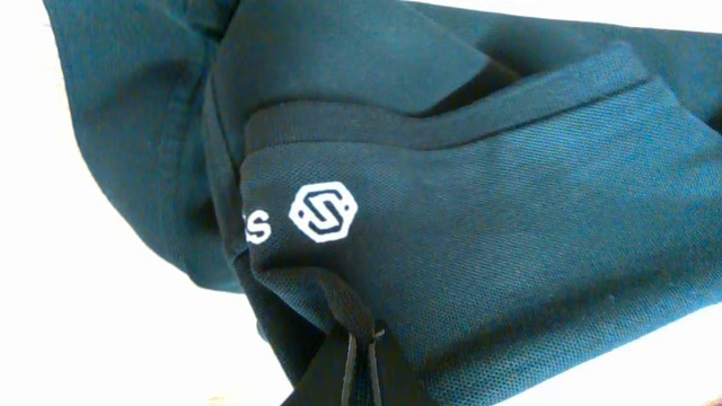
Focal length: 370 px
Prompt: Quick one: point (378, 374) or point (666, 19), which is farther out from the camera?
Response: point (666, 19)

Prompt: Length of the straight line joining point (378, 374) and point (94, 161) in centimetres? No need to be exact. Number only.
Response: 18

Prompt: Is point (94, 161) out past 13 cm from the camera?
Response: Yes

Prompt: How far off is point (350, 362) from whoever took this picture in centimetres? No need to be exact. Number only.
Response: 7

